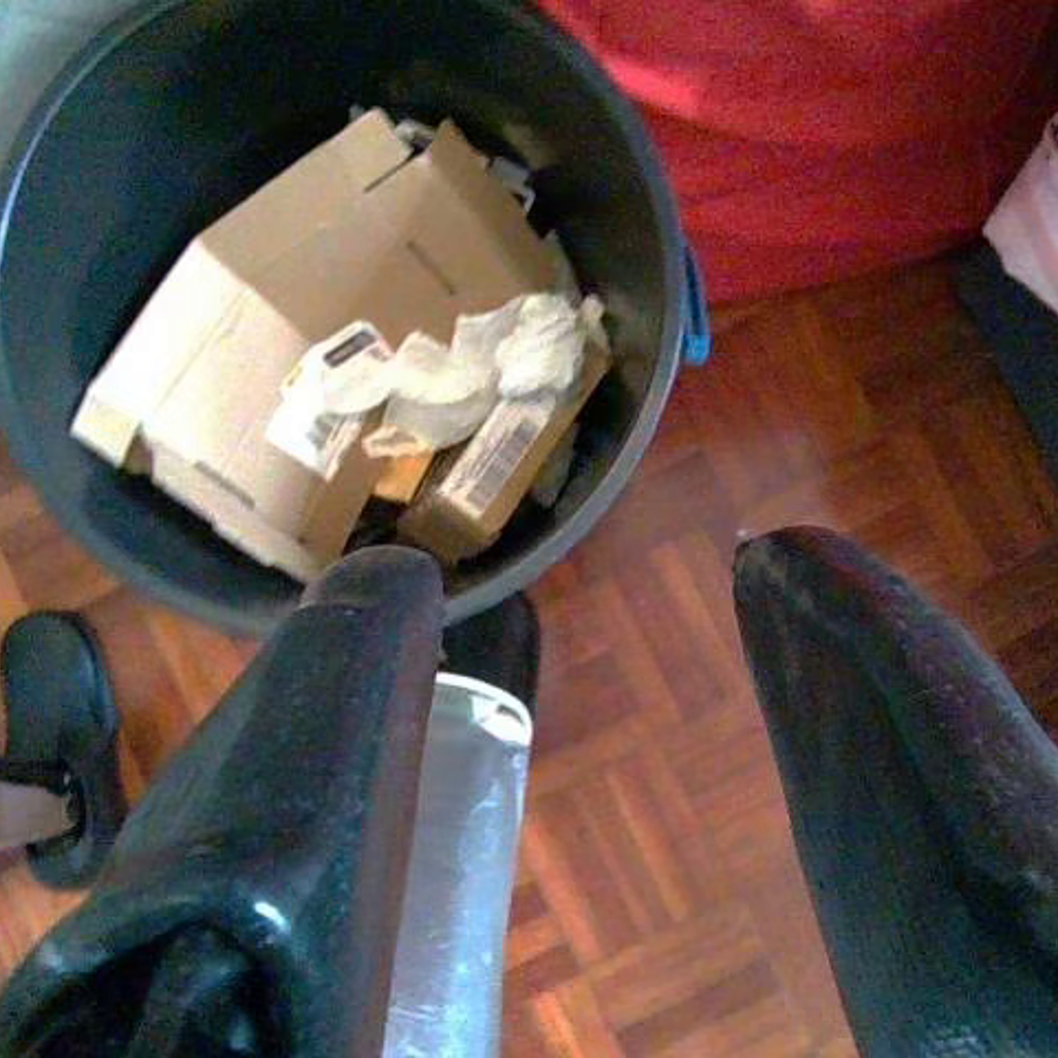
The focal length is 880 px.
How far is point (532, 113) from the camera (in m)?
0.409
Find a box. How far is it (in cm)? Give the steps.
Position in the image: (380, 232)
Edges: (183, 502), (465, 143)
Span in pixels = sqrt((465 - 183)**2 + (502 - 143)**2) = 457 px
Physical span ~ 22.6 cm
Distance from the camera = focal length * physical span / span in pixels = 880 * 22.6 / 457 = 43.5 cm
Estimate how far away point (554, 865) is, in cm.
63.6
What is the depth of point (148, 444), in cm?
41.1
